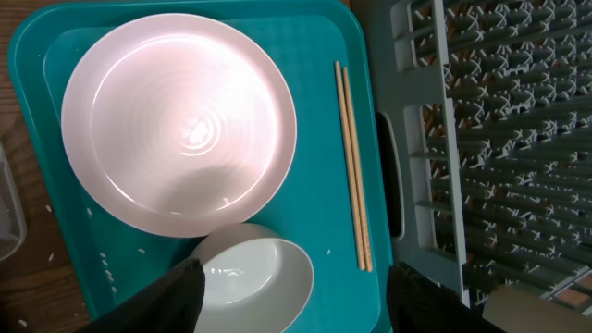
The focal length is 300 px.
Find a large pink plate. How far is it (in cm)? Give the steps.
Location: (180, 120)
Endpoints: (70, 164), (286, 84)
Size in pixels = √((286 − 70)² + (164 − 84)²) = 230 px
True size ≈ 18.7 cm
Depth = focal length × true size / size in pixels = 300 × 18.7 / 230 = 24.4 cm
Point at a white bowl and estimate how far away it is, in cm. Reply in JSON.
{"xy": [264, 282], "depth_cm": 30.9}
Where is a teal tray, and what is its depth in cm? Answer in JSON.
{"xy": [102, 268], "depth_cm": 25.4}
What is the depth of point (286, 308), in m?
0.291
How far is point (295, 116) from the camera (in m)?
0.293
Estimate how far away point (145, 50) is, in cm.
24.7
